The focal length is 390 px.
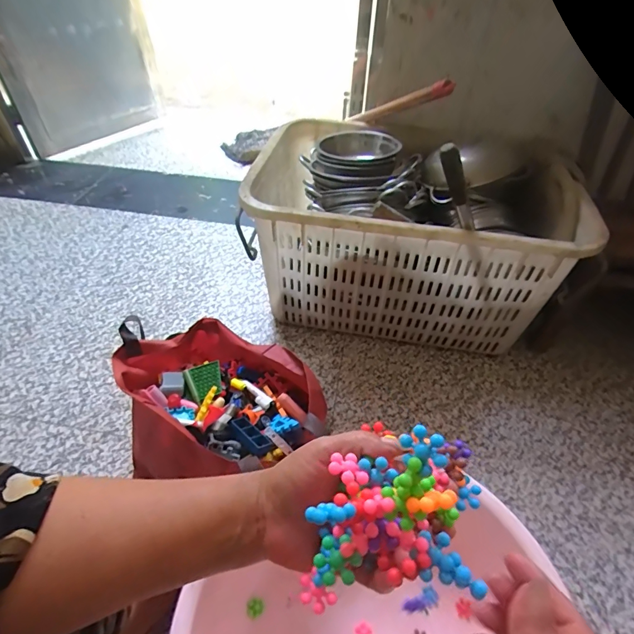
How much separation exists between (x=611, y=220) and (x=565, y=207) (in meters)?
0.177

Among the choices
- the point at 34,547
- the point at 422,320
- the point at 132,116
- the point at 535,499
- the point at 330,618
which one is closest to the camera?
the point at 34,547

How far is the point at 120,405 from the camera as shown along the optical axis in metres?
0.887

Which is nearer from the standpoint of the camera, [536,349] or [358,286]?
[358,286]

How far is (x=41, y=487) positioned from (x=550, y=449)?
2.960 ft

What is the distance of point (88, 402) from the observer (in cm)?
88.8

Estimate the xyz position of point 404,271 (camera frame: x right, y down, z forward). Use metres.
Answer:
(0.178, -0.094, 0.807)

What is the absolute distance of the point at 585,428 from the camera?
34.10 inches

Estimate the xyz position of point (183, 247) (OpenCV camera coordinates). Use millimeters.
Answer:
(-441, -230, 1298)

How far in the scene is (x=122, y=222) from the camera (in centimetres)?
141.3

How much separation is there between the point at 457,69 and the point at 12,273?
139.0cm

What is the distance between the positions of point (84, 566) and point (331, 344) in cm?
80.5

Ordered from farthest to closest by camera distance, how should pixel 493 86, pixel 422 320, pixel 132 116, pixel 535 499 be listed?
pixel 132 116 > pixel 493 86 > pixel 422 320 > pixel 535 499

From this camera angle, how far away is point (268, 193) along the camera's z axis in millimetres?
958

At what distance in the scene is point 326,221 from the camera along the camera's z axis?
0.746 metres

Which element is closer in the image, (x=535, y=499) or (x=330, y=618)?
(x=330, y=618)

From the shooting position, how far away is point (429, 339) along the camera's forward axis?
0.971 m

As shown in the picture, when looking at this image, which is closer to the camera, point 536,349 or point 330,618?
point 330,618

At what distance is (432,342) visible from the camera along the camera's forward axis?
38.71 inches

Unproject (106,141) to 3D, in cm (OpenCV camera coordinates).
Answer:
(-103.2, -86.0, 193.1)

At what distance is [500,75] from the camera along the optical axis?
3.252 ft

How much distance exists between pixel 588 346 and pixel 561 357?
0.344 feet

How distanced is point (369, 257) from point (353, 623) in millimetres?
623
